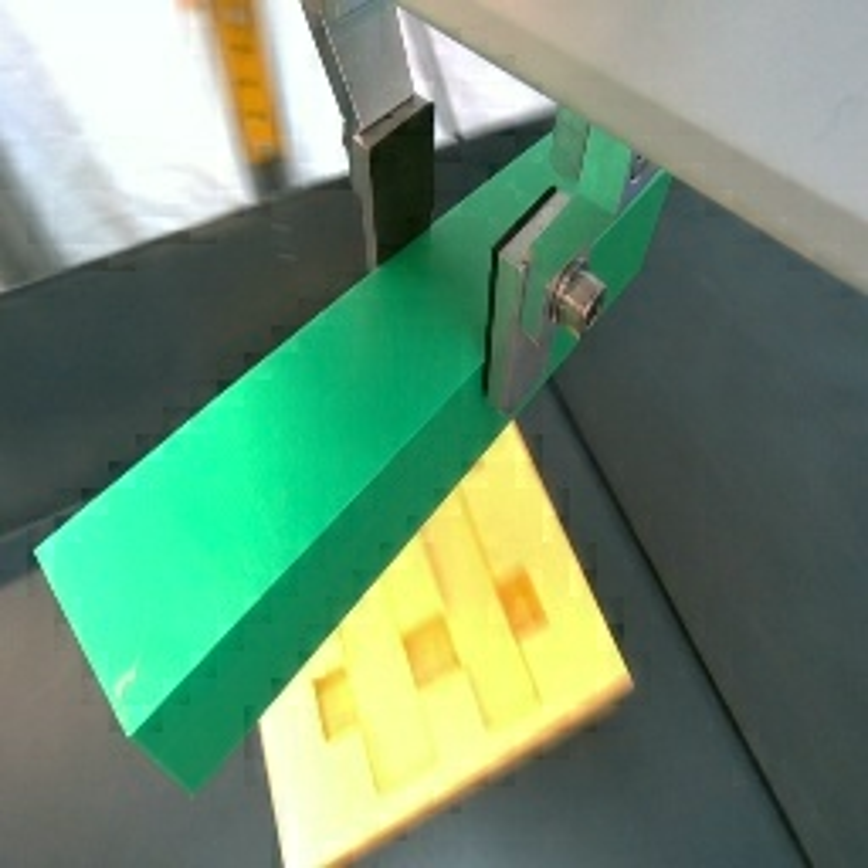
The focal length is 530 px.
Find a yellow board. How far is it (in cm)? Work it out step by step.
Position in the image: (486, 639)
Edges: (266, 742), (575, 558)
Apparent size = √((575 - 266)² + (742 - 558)²) = 360 px
True size ≈ 22.6 cm
Distance from the camera = focal length · true size / apparent size = 530 · 22.6 / 360 = 33.3 cm
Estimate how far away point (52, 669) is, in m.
0.401
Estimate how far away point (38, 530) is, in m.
0.453
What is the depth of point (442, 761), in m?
0.323
